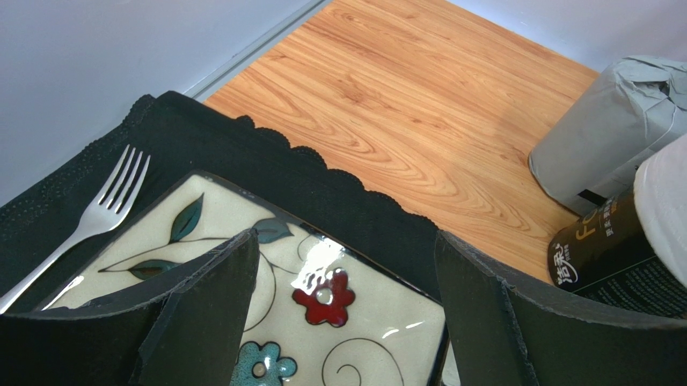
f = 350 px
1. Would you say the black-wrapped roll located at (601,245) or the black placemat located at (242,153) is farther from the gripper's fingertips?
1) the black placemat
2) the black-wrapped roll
2) the black-wrapped roll
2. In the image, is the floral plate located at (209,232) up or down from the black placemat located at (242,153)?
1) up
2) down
2) down
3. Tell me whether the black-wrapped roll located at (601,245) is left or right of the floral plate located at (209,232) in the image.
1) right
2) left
1) right
